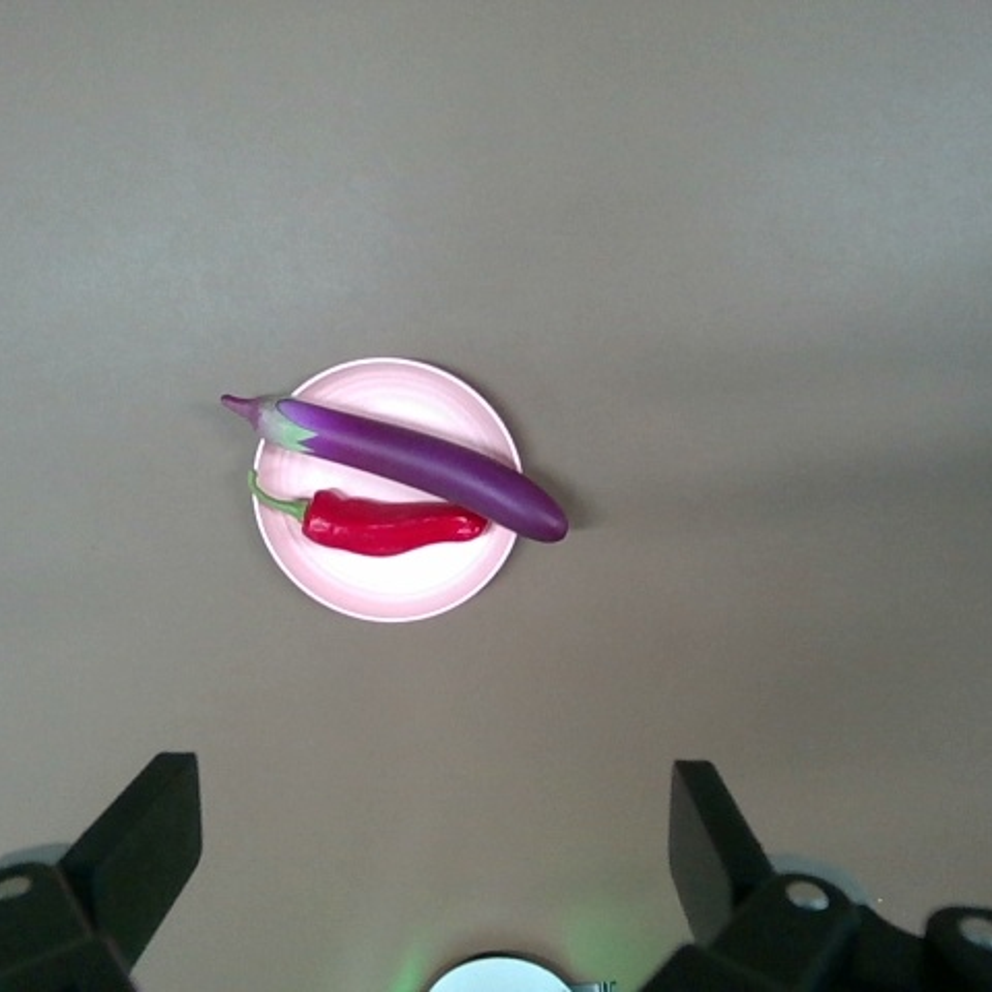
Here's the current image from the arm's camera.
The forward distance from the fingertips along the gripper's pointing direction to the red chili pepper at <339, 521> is 0.416 m.
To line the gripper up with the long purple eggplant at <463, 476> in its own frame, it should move 0.005 m to the left and 0.048 m up.
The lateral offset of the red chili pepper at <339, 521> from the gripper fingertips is 0.096 m to the left.
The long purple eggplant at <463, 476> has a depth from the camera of 0.545 m.
